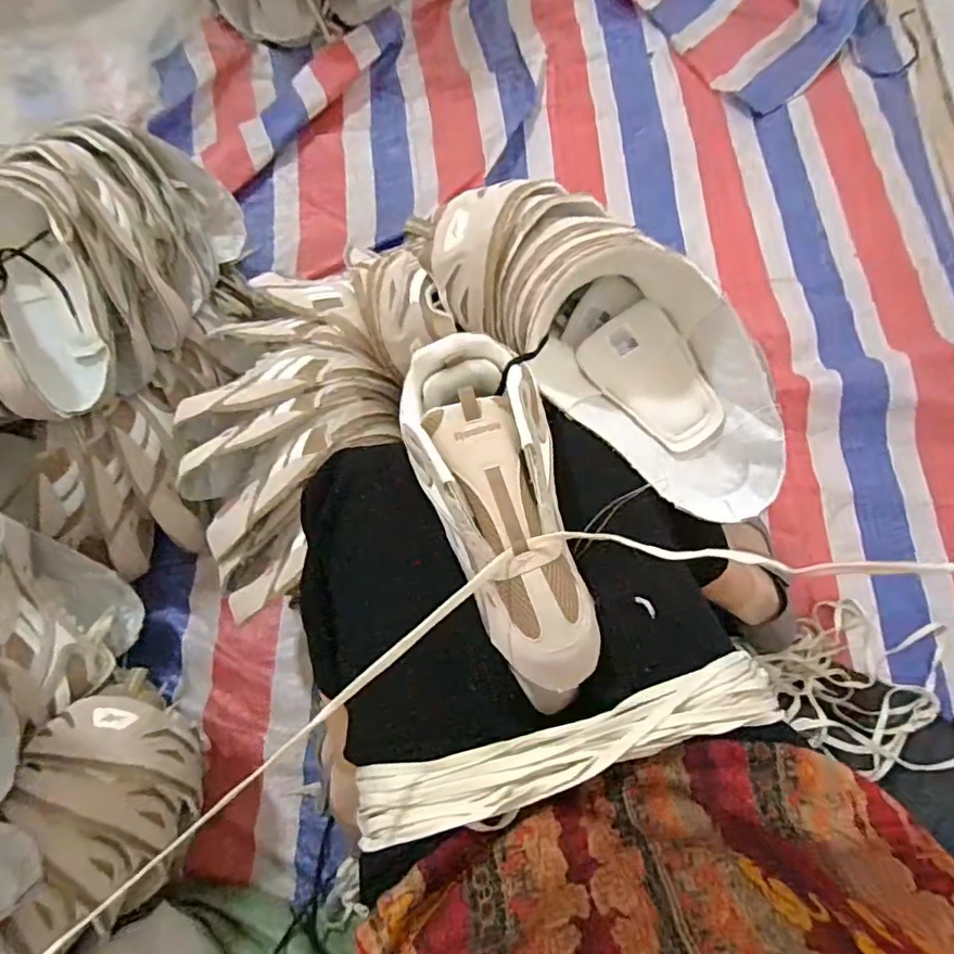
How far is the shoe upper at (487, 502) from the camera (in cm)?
43.7
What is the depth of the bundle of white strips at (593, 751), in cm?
41.5
